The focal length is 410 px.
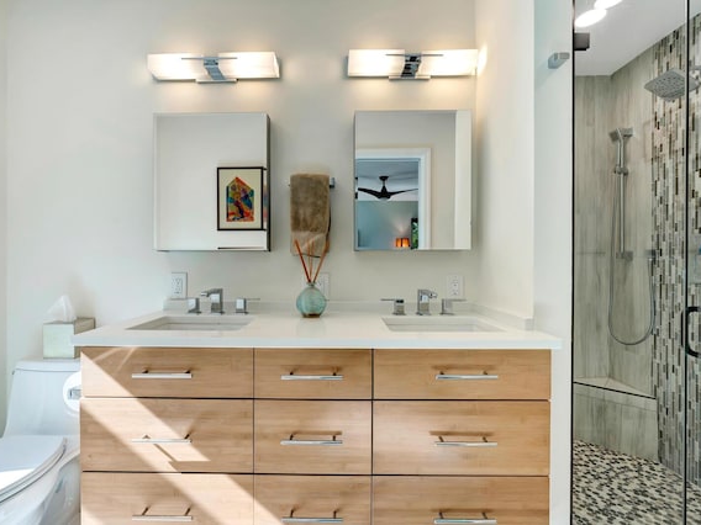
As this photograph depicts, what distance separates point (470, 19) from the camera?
1932 mm

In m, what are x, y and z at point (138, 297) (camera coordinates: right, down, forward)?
(-1.01, 0.17, 1.94)

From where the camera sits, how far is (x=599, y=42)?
1361 millimetres

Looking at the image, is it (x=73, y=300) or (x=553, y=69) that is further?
(x=73, y=300)

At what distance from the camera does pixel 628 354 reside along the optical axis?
52.2 inches

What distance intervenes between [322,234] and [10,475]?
53.8 inches

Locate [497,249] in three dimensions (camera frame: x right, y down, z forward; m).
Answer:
(0.60, -0.05, 1.71)

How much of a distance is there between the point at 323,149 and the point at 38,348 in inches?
65.6

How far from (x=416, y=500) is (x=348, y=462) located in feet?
0.76

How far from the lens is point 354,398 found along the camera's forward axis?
124 cm

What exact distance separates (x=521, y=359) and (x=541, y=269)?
0.34m

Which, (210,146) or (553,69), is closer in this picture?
(553,69)

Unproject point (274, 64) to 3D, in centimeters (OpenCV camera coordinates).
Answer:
(-34, -89, 185)

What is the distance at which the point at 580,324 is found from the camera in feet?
4.60

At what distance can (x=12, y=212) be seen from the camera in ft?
6.30

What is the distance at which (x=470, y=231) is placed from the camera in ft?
6.13

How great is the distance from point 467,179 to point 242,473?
4.81ft

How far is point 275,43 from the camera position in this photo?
1932 mm

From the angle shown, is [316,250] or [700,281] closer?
[700,281]

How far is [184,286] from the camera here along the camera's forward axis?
193cm

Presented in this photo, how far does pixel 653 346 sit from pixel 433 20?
5.34 feet
